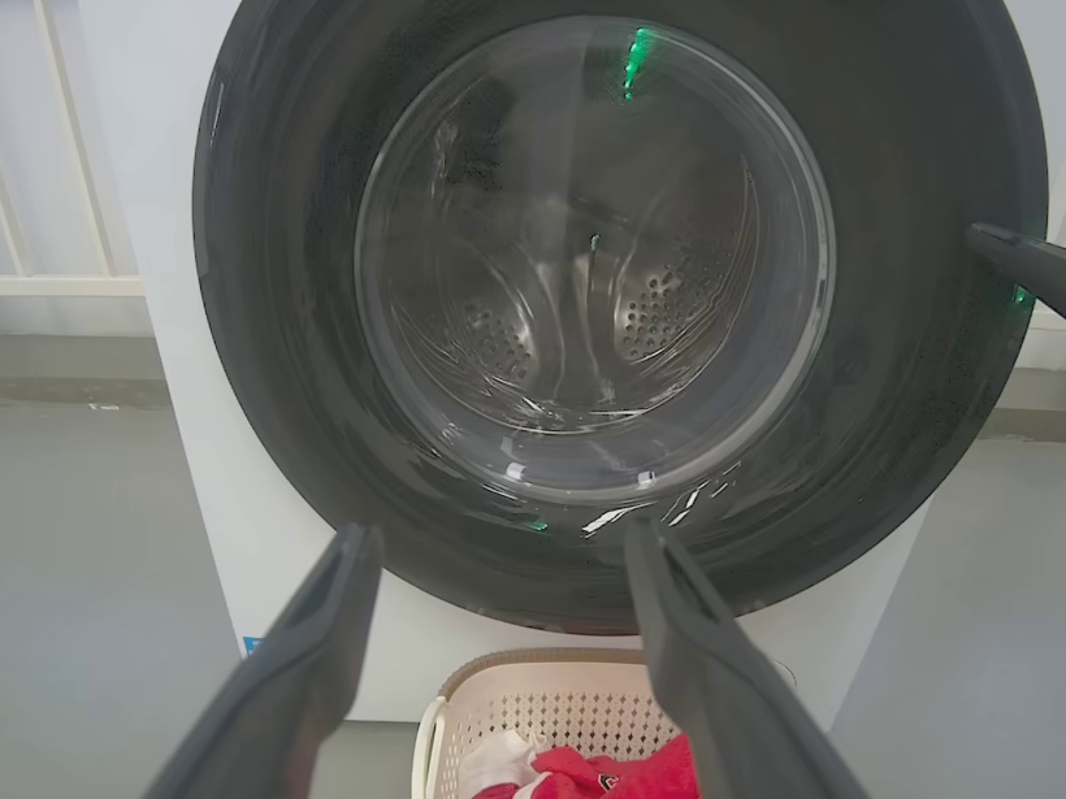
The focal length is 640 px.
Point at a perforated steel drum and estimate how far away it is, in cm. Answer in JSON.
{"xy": [581, 307], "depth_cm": 47.6}
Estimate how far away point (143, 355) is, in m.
1.328
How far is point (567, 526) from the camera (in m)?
0.495
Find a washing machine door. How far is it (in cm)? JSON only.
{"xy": [295, 240], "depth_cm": 39.9}
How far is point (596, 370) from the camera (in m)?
0.500
